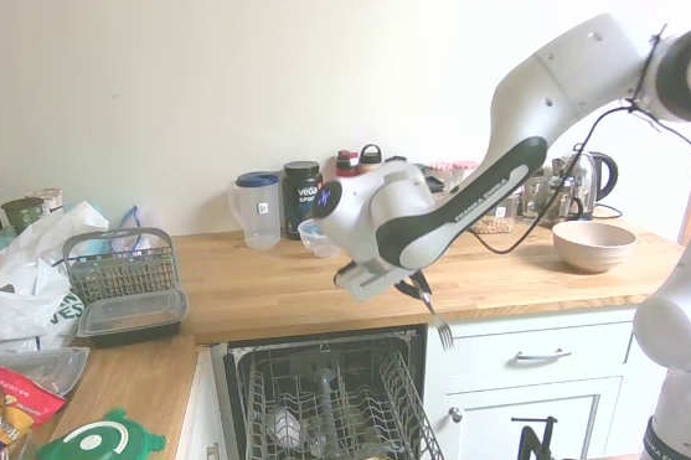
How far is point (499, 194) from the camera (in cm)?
64.7
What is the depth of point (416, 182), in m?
0.728
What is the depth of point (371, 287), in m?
0.909
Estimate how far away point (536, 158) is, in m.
0.621
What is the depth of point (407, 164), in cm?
75.6
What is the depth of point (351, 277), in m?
0.888
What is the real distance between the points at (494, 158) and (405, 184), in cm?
13.5
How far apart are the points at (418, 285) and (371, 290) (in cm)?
9.8
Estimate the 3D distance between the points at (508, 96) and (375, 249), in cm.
29.8
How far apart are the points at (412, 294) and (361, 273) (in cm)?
14.2
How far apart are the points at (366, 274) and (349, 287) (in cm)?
4.2
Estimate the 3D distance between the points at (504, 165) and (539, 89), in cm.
10.0
